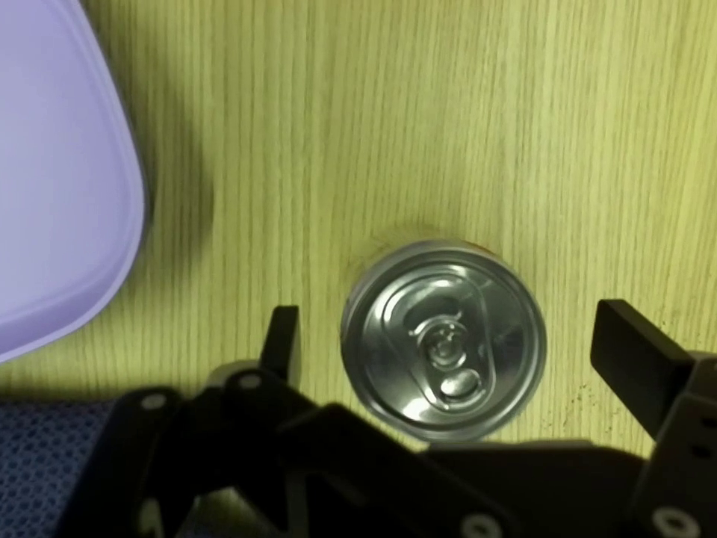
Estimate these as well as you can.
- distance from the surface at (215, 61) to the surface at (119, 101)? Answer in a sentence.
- It comes to 4.5 cm.
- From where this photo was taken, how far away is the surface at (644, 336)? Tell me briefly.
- Approximately 13.7 cm.
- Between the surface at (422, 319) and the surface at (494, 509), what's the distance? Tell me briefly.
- About 8.6 cm, straight-line.
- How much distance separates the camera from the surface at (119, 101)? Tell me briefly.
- 21.4 cm from the camera.
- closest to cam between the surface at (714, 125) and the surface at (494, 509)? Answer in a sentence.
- The surface at (494, 509) is nearer.
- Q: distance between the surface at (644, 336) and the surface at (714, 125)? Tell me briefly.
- 15.3 cm or so.
